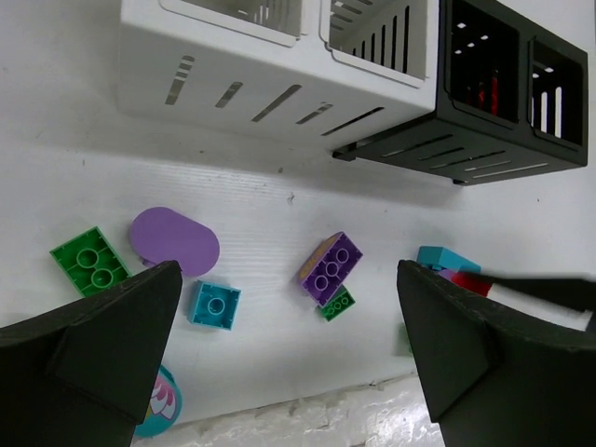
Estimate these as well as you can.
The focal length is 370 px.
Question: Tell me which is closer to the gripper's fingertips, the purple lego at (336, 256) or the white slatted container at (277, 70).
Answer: the white slatted container

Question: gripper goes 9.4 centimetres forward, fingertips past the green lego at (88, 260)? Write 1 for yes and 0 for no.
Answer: 1

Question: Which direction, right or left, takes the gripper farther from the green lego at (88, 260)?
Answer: right

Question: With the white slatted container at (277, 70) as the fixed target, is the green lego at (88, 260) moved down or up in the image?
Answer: up

